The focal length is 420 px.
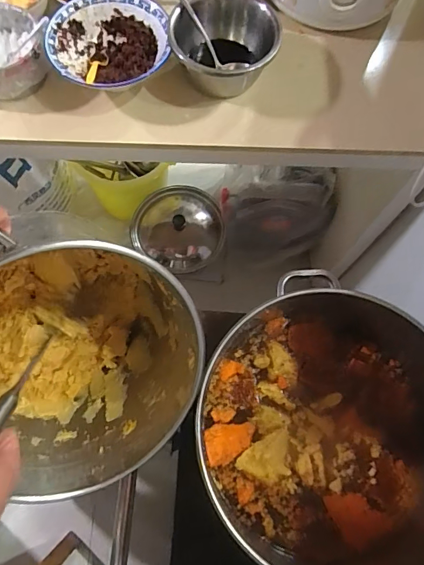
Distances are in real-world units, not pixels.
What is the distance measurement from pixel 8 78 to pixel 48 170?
47.5cm

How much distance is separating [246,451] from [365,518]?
0.609 ft

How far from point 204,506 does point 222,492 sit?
327mm

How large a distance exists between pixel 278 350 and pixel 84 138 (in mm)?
455

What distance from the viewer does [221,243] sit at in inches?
49.26

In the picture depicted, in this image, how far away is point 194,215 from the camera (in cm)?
131.7

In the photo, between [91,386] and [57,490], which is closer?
[57,490]

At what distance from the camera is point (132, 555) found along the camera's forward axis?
1.16 meters

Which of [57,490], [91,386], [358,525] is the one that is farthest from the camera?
[91,386]

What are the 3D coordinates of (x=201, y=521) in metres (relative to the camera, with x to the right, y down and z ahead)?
(-0.022, 0.488, 0.882)

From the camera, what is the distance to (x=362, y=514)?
61.2 cm

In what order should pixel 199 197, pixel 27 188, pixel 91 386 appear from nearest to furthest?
pixel 91 386
pixel 27 188
pixel 199 197

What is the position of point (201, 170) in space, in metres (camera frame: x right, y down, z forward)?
(-0.039, -0.407, 1.519)

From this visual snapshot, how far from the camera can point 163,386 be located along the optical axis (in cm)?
58.5

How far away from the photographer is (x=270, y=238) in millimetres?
1278

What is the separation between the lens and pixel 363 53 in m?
0.78

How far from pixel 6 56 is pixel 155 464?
1.06 m

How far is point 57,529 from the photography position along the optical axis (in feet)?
3.75

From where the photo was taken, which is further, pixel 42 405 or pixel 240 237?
pixel 240 237

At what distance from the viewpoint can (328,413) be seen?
655mm

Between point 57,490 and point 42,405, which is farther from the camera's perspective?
point 42,405

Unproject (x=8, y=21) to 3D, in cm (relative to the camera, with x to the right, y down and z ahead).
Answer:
(-32.3, -41.5, 64.8)

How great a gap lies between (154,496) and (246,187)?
88.4 cm
